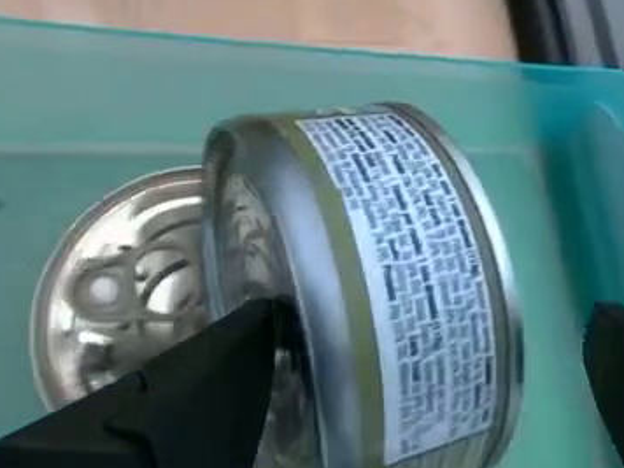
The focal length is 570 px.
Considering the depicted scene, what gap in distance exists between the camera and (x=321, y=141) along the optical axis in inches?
3.94

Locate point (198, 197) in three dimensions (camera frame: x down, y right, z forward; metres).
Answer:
(-0.010, -0.029, 0.152)

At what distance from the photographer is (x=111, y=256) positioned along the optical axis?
0.472ft

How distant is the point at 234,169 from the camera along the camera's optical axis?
11.2cm

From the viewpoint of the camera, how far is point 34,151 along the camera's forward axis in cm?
18.6

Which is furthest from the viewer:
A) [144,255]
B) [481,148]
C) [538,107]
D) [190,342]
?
[481,148]

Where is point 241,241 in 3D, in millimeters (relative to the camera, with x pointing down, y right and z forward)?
(1, -14, 114)

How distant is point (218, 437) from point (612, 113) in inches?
7.74

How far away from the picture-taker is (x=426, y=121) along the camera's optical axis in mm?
109

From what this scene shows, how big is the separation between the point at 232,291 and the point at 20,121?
0.105 meters

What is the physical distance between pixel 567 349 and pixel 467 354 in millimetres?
165

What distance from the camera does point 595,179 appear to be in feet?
0.750

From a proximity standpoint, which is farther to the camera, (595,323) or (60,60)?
(60,60)

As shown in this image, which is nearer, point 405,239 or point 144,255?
point 405,239

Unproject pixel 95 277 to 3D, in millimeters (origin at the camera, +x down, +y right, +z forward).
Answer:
(10, -51, 142)

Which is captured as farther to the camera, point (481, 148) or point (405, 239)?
point (481, 148)

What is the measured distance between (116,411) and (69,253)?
85 millimetres

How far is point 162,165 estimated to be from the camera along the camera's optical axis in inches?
7.80

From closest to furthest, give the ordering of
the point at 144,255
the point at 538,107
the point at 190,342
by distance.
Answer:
the point at 190,342 → the point at 144,255 → the point at 538,107

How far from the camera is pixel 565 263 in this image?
0.788ft

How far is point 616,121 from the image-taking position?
21.0cm

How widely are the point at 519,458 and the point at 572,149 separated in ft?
0.425
